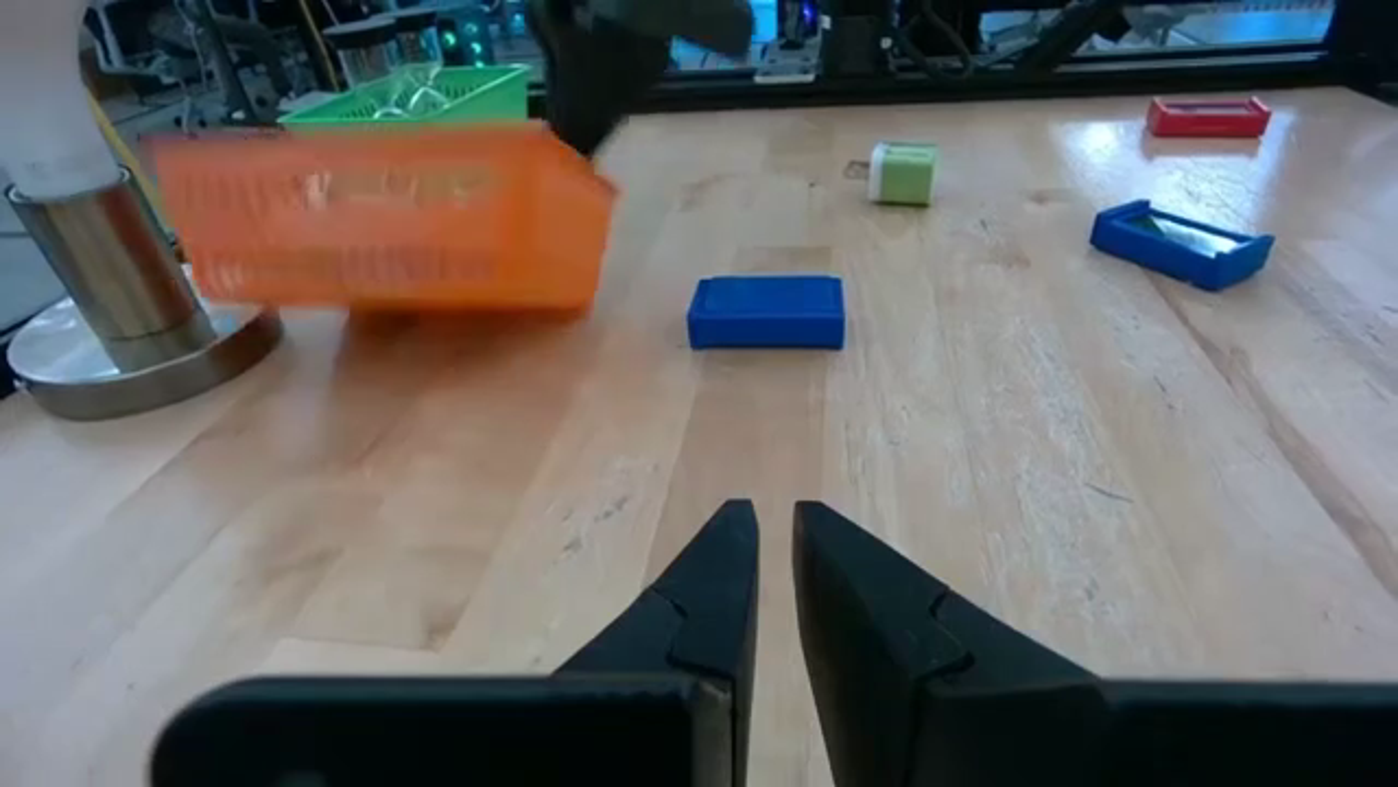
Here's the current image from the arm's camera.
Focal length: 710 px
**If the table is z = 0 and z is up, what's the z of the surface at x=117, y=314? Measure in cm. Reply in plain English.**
Its height is 3.2 cm.

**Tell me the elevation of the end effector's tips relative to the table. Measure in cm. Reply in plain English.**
The drop is 7.0 cm.

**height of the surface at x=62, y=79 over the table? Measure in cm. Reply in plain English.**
Its height is 11.5 cm.

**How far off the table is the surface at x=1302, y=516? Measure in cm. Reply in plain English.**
Its height is 0.0 cm.

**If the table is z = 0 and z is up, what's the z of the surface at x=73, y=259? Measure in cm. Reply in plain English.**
It's 5.6 cm up.

